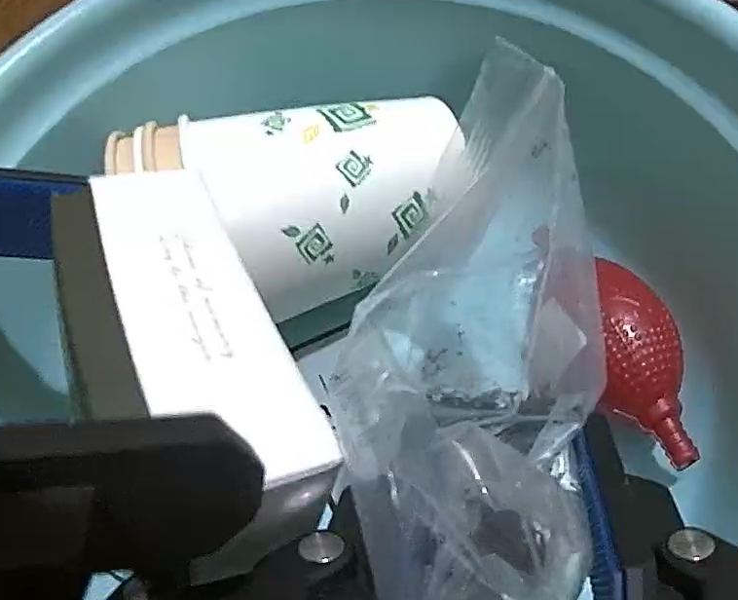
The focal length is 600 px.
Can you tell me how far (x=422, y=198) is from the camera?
0.166m

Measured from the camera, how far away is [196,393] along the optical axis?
0.275 feet

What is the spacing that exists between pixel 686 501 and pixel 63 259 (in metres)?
0.158

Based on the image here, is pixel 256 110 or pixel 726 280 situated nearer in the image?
pixel 726 280

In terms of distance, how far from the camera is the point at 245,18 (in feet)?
0.592

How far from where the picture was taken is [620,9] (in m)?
0.145

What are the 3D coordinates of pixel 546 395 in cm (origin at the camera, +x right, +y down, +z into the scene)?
(2.7, 1.5, 8.9)

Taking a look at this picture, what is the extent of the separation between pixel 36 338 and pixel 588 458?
0.542ft

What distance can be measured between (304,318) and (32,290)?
0.092 m

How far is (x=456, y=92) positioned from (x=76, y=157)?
0.420ft

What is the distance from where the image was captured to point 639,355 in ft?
0.474

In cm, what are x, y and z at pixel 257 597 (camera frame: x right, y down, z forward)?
(-1.6, 3.9, 7.2)

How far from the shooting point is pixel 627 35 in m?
0.148

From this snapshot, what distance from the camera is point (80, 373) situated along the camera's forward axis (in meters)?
0.082

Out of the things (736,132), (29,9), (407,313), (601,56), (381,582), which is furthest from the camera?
(29,9)

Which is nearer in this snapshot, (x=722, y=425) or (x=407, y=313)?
(x=407, y=313)

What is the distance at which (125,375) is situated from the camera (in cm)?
8.3

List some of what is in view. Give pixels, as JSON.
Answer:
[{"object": "clear plastic bag", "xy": [470, 383]}]
